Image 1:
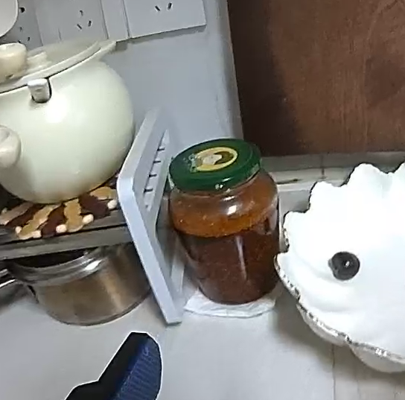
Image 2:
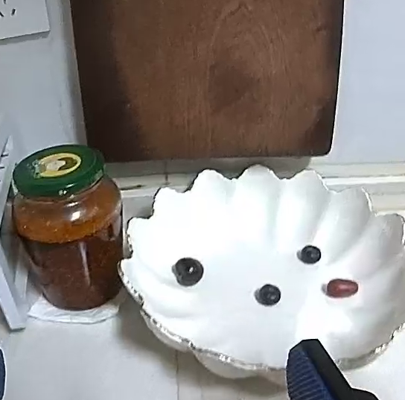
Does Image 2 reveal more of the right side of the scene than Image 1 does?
yes
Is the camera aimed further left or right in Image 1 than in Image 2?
left
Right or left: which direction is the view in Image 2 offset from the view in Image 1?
right
